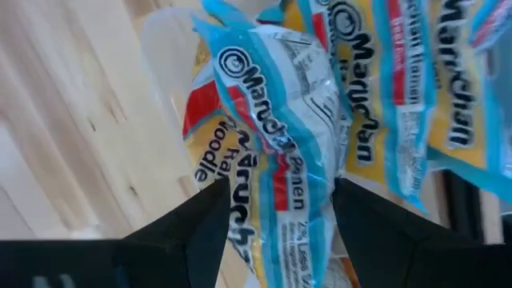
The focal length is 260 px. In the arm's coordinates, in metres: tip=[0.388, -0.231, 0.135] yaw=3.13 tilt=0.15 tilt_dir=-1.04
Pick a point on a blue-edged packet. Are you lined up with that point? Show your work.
Blue-edged packet: pixel (276, 136)
Spot straight below the gripper: (285, 189)
Gap right in the image ≈ -0.004 m
Gap up in the image ≈ 0.022 m
Image right, in the arm's axes = (cos(yaw), sin(yaw)) = (cos(3.13), sin(3.13)) = (-1.000, 0.012)
Image up, in the arm's axes = (-sin(yaw), cos(yaw)) = (-0.012, -1.000)
Move = gap right · image right + gap up · image up = -0.004 · (-1.000, 0.012) + 0.022 · (-0.012, -1.000) = (0.004, -0.022) m
Goal = tip + move = (0.388, -0.231) + (0.004, -0.022) = (0.392, -0.253) m
Length of the move = √(0.004² + (-0.022)²) = 0.022 m
Lined up (within 0.02 m)? 0.022 ≥ 0.02, so no
